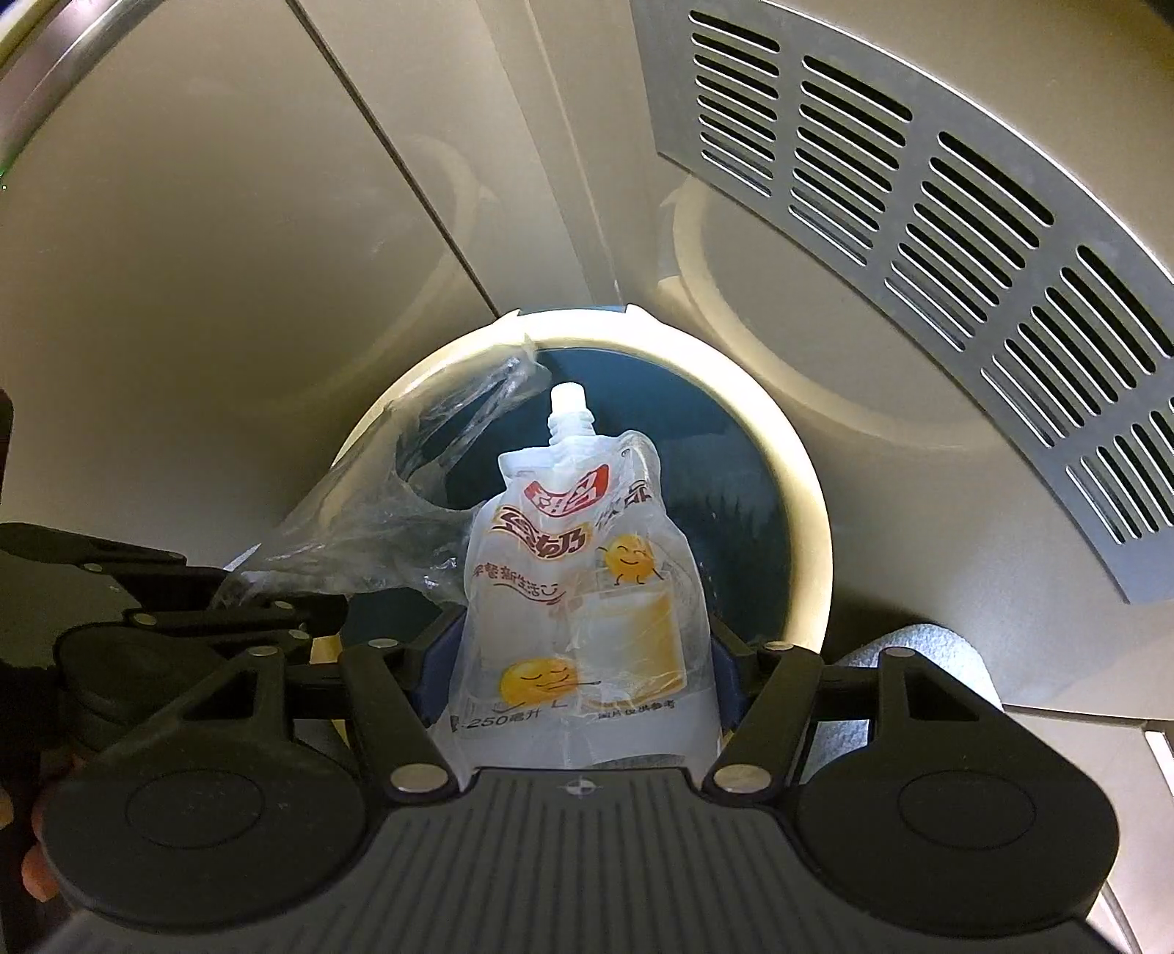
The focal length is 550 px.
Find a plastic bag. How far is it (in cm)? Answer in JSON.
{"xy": [585, 664], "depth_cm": 12.6}
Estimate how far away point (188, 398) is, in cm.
22.1
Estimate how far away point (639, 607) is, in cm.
13.5
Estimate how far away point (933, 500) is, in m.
0.196
